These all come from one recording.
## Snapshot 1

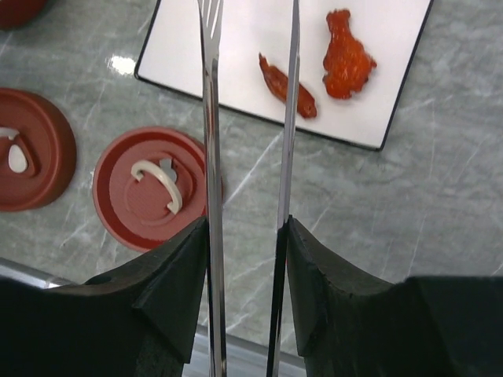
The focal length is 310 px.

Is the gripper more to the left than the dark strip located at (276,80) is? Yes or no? Yes
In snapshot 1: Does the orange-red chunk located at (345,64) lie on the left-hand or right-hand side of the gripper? right
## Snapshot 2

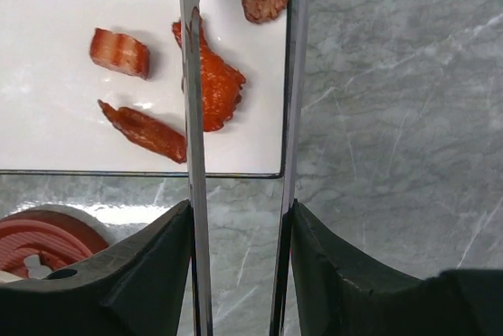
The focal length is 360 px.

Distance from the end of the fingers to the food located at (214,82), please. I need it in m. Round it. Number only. 0.09
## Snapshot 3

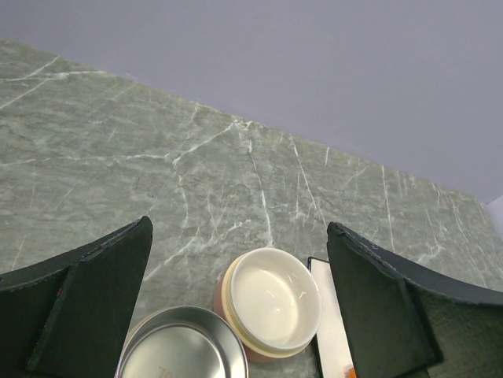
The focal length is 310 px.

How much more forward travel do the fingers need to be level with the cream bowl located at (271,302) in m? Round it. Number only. 0.05
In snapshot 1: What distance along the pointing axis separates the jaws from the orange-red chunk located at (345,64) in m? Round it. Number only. 0.14
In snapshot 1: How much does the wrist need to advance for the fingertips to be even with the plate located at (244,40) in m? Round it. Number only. 0.18
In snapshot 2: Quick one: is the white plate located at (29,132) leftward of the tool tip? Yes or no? Yes
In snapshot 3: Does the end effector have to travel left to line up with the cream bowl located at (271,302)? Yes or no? No
